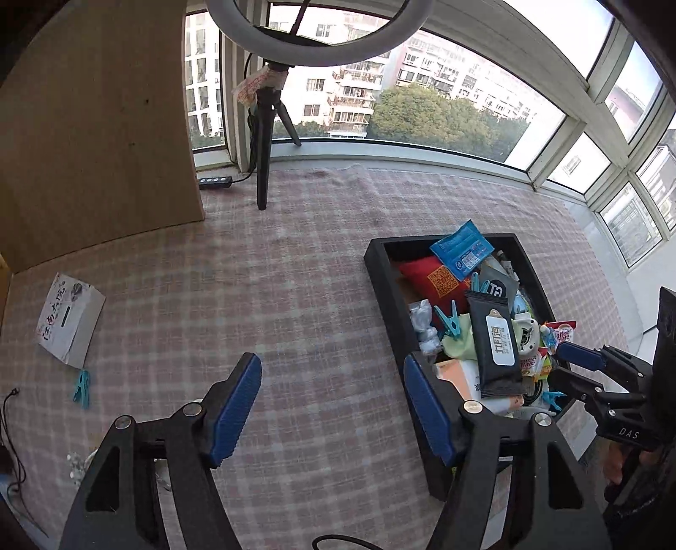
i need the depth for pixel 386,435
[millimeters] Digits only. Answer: 283
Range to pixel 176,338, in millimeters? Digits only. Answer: 279
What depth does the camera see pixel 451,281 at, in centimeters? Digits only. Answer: 35.2
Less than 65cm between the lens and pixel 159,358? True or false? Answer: True
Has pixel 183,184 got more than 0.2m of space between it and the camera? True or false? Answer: True
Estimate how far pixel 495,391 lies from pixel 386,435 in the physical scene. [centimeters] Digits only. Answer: 14.8
